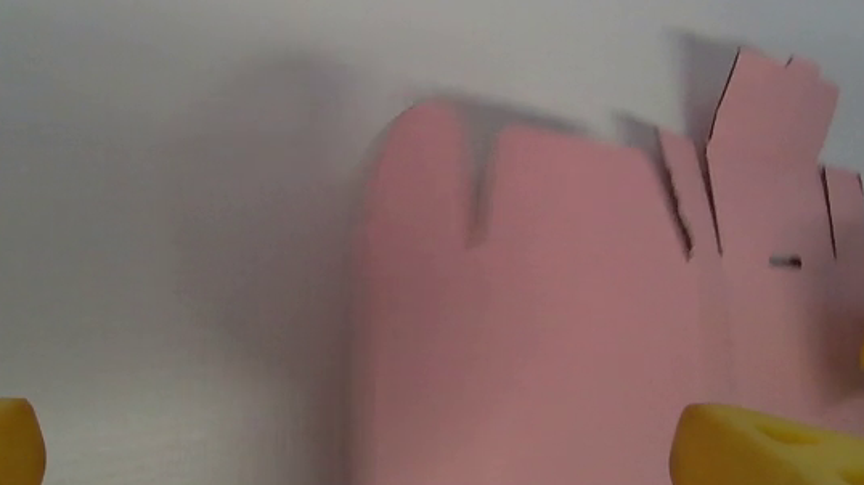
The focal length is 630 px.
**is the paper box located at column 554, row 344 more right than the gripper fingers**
Yes

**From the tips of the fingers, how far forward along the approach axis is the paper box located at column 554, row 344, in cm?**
It's 10.0cm.

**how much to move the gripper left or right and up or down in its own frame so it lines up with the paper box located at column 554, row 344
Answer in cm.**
Go 6.3cm to the right and 6.4cm down.

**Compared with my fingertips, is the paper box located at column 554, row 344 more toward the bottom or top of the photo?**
The paper box located at column 554, row 344 is nearer the top of the photo than the fingertips.

